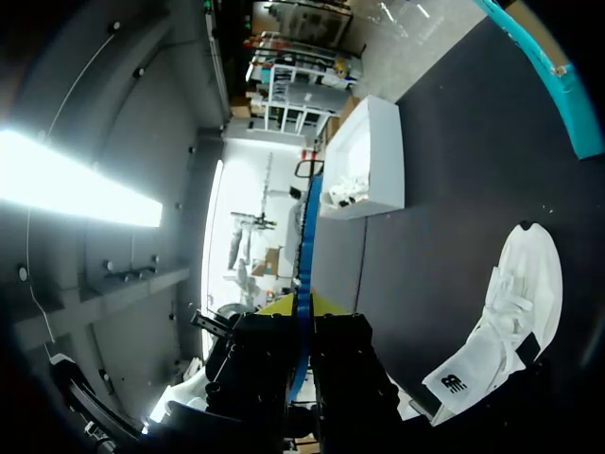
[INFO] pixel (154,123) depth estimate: 2.4 m
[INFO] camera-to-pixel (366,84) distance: 2.3 m
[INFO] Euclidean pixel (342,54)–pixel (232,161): 3.6 m
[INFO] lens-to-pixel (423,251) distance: 0.3 m
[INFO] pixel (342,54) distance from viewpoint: 2.5 m
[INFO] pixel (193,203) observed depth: 4.3 m
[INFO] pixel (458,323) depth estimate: 0.2 m
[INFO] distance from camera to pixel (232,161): 4.7 m
